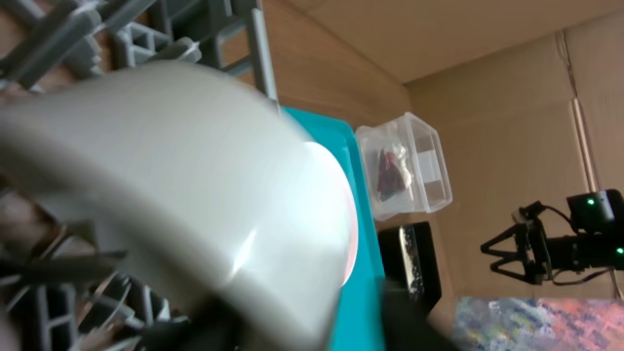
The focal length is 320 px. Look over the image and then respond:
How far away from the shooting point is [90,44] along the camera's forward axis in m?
0.187

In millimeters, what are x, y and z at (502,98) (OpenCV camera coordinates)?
(619, -254, 1026)

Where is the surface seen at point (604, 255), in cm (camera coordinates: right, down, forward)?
(47.0, 12.7, 50.5)

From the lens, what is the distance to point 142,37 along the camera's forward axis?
23.2 centimetres

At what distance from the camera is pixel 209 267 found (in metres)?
0.078

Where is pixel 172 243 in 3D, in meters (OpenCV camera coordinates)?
(-0.035, 0.016, 0.078)

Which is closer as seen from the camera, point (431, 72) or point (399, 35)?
point (399, 35)

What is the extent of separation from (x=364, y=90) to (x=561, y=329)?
1006mm

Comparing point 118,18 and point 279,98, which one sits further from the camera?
point 279,98

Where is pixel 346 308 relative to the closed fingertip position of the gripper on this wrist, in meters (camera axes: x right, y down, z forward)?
(0.048, 0.152, 0.349)

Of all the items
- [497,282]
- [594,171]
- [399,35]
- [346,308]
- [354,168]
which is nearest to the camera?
[346,308]

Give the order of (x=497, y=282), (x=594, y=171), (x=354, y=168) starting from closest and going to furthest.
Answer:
(x=354, y=168)
(x=594, y=171)
(x=497, y=282)

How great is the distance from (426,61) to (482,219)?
568 mm

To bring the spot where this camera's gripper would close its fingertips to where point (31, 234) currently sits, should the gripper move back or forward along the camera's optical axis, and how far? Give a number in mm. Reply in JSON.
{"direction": "forward", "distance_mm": 71}

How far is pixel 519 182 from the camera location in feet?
3.331

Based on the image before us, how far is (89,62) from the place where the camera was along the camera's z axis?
19.6cm

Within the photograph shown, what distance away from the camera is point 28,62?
0.150 metres

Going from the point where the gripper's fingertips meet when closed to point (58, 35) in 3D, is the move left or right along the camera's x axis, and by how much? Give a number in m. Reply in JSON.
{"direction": "left", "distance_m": 0.111}

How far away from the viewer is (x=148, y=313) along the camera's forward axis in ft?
0.649

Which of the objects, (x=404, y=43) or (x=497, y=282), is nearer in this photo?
(x=404, y=43)

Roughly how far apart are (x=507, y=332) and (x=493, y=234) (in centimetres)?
34.8

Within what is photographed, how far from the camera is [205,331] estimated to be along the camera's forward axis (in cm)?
6.3

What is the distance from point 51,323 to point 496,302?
1.266 m

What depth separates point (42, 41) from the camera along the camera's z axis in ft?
0.461

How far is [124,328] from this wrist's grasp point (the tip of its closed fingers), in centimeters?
16.1

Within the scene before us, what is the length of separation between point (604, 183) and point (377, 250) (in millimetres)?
816

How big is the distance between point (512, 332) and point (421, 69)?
93.4 centimetres
